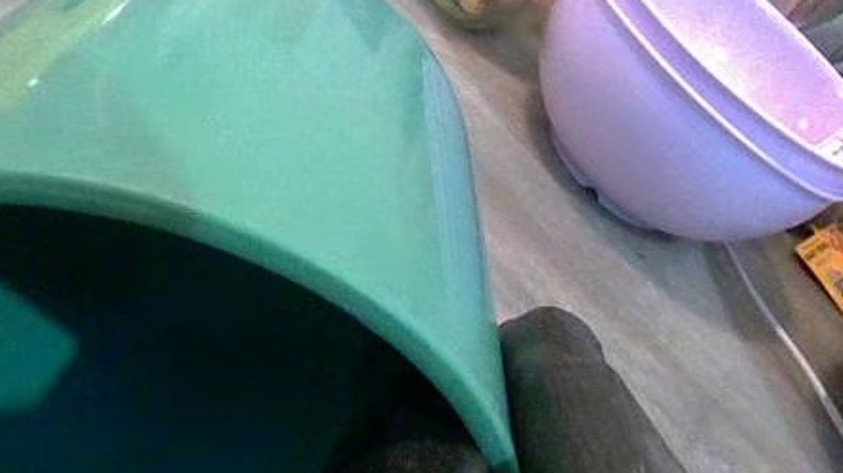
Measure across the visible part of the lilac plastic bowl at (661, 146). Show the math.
Real size ≈ 11.1 cm
Opposite edges: (544, 34), (756, 237)
Size in pixels = √((756 − 544)² + (237 − 34)²) = 294 px
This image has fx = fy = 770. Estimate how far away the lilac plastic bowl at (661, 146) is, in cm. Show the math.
Depth = focal length × real size ÷ size in pixels = 770 × 11.1 ÷ 294 = 29.1 cm
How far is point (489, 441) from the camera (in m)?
0.065
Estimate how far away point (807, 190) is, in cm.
26.6
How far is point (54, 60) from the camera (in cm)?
7.3
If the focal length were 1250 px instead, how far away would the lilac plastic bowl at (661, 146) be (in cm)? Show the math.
Depth = focal length × real size ÷ size in pixels = 1250 × 11.1 ÷ 294 = 47.2 cm
